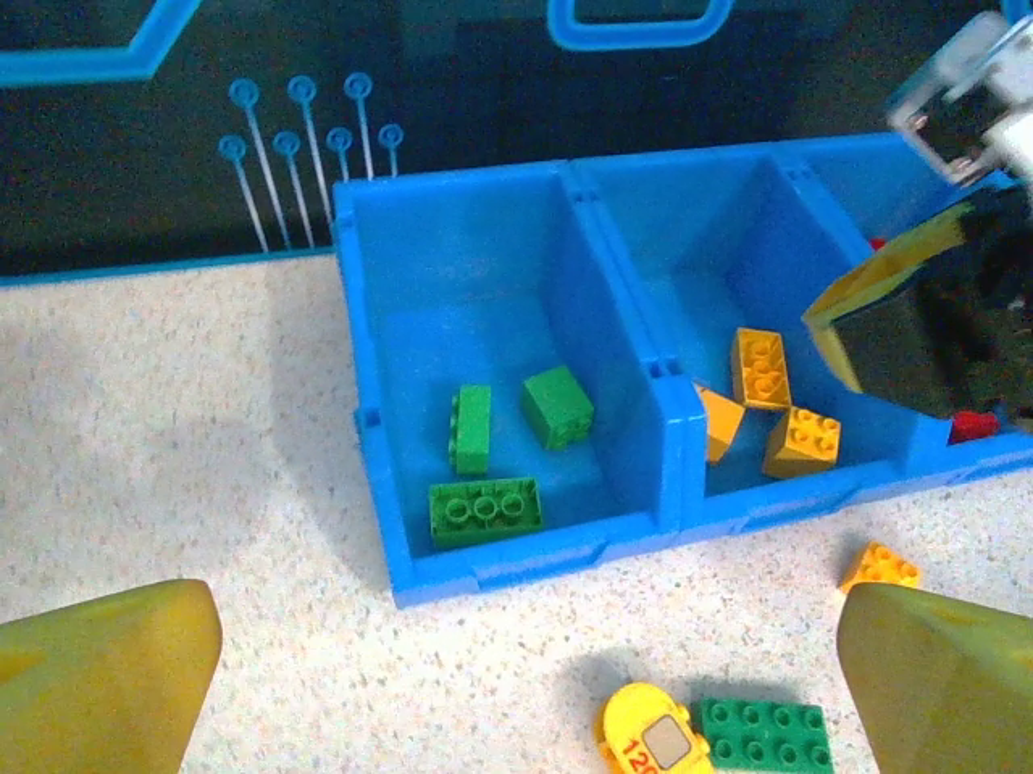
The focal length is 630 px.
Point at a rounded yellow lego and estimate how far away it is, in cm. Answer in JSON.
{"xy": [643, 734], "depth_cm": 29.8}
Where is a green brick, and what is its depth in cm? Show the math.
Pixel: (751, 734)
Edges: (701, 732), (827, 740)
Size in pixels = sqrt((827 - 701)**2 + (740 - 732)**2) = 126 px
Real size ~ 6.3 cm
Distance from the camera = focal length * real size / size in pixels = 630 * 6.3 / 126 = 31.5 cm
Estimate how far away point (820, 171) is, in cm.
44.7
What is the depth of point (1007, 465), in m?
0.40
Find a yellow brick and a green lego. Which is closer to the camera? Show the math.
Yellow brick: at (759, 350), depth ~ 44.6 cm
Green lego: at (478, 511), depth ~ 37.1 cm
Depths: 37.1 < 44.6
Answer: green lego
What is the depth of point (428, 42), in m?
0.41
